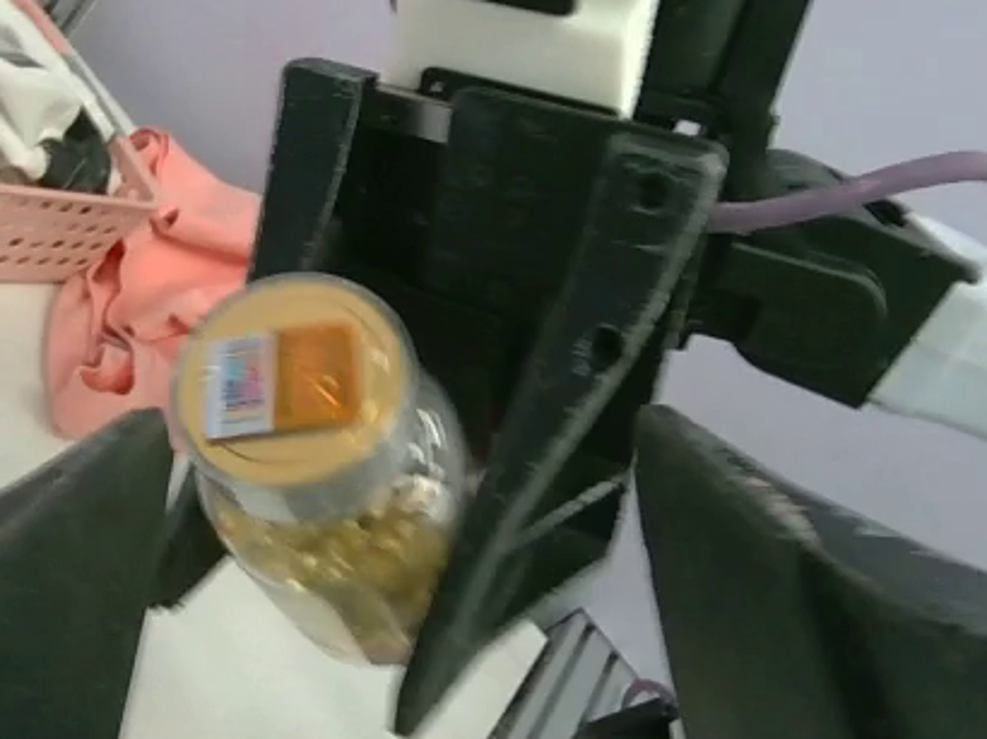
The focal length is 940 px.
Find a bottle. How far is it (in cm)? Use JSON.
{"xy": [321, 441], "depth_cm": 14.4}
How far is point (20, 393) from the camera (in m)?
0.515
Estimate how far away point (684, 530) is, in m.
0.119
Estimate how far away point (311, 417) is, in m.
0.146
